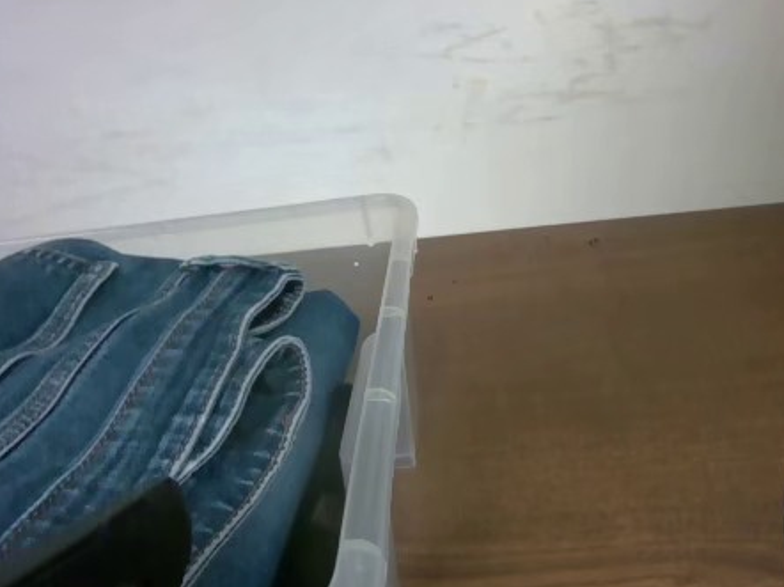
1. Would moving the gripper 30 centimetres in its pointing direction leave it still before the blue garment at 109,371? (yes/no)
No.
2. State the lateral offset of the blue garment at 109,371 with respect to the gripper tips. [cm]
Probably 15.1 centimetres to the left.
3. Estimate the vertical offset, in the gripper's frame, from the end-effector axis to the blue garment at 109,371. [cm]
Move the gripper 5.9 centimetres down.
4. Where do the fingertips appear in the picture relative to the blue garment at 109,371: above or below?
The fingertips appear below the blue garment at 109,371 in the picture.
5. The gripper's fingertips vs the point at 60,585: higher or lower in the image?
In the image, the gripper's fingertips appear higher than the point at 60,585.
